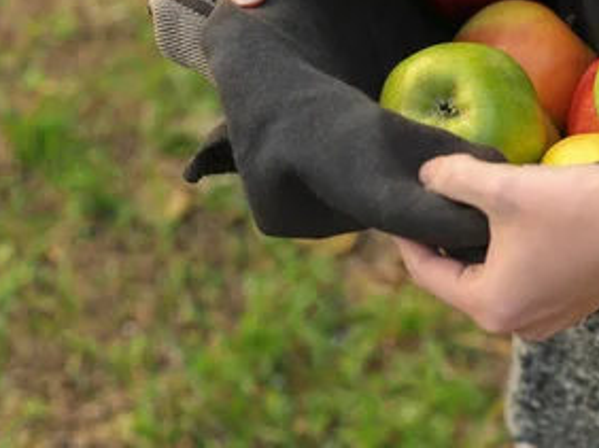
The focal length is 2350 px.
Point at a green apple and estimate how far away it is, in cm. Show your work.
Position in the image: (470, 98)
Opposite edges: (394, 69), (551, 130)
Size in pixels = √((551 - 394)² + (130 - 69)²) = 168 px
Actual size ≈ 7.8 cm
Depth = focal length × actual size / size in pixels = 2350 × 7.8 / 168 = 109.1 cm
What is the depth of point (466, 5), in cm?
119.4
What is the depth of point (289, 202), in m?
1.034
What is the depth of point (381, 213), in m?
0.986
